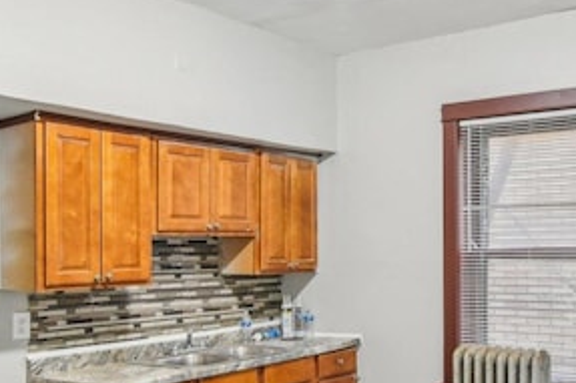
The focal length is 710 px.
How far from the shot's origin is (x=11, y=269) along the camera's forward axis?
3.27 m

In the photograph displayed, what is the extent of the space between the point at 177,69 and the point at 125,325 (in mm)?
1344

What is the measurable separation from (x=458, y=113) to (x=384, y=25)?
65 centimetres

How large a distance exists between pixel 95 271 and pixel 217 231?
2.65 feet

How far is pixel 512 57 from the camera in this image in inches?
154

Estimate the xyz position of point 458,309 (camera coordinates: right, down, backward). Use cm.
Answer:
(99, 69, -397)

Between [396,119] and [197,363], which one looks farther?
[396,119]

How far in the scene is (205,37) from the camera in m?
3.80

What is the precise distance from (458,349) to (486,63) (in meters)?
1.63

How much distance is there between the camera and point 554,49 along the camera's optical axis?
374 centimetres

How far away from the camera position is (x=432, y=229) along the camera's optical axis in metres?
4.15

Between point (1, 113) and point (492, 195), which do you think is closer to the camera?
point (1, 113)

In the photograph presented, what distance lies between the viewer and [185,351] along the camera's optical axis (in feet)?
13.1

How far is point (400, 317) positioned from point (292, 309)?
2.56 feet

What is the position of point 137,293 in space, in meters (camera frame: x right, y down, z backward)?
(-0.79, 0.55, -3.88)

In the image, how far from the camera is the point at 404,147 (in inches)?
170

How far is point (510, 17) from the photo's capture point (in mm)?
3838

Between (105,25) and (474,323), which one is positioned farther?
(474,323)

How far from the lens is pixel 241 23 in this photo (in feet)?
13.2

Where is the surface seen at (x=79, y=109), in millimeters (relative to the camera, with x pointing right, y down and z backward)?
(-872, -339, -3218)

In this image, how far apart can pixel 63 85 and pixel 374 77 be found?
6.62ft
